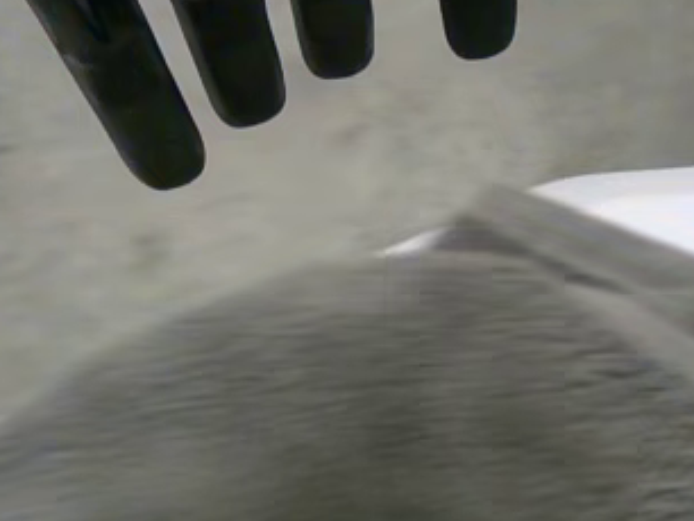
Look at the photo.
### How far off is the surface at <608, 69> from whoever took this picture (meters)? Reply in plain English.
Relative to the camera, the surface at <608, 69> sits at a depth of 0.988 m.

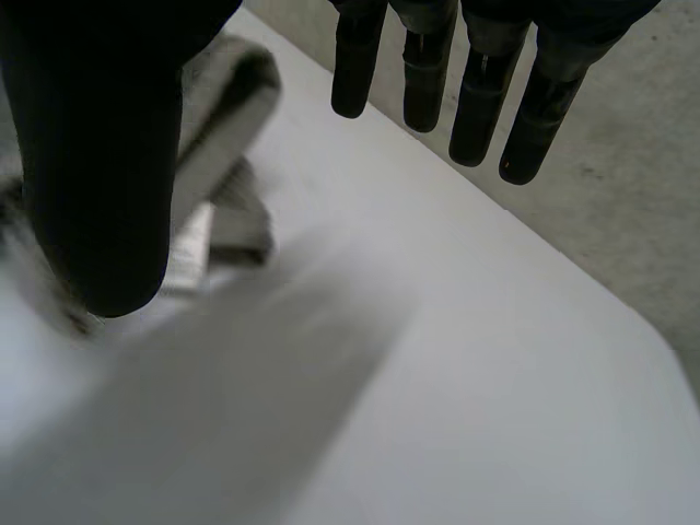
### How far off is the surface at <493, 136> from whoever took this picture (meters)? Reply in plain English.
Relative to the camera, the surface at <493, 136> sits at a depth of 0.605 m.

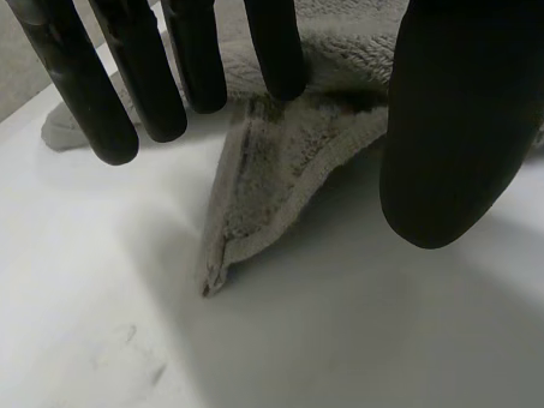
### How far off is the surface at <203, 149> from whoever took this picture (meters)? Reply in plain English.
Relative to the camera, the surface at <203, 149> sits at a depth of 0.224 m.

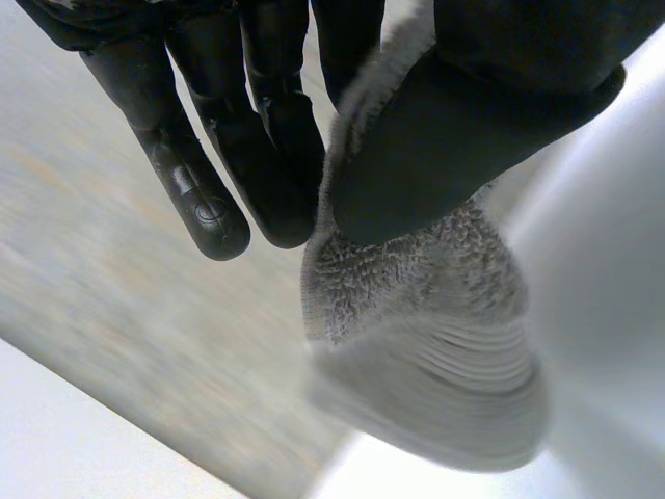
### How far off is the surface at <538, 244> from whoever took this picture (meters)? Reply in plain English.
Relative to the camera, the surface at <538, 244> sits at a depth of 0.528 m.

